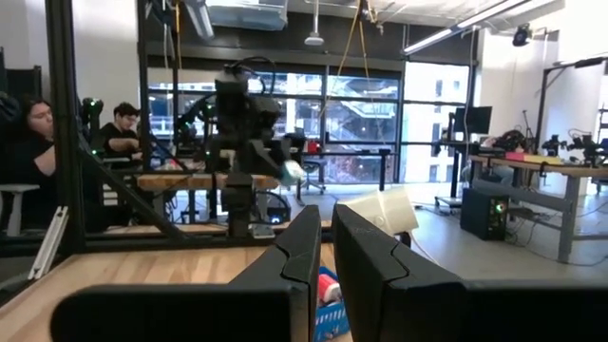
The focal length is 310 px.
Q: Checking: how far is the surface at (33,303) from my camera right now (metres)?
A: 0.48 metres
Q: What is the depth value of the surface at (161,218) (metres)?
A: 0.71 metres
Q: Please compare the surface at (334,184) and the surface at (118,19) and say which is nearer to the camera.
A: the surface at (118,19)
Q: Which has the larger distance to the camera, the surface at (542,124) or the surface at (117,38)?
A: the surface at (542,124)
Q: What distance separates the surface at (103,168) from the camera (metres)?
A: 0.68 metres
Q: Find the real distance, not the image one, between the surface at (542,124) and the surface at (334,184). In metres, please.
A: 2.65 metres
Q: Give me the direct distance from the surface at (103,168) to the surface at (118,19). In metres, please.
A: 2.85 metres
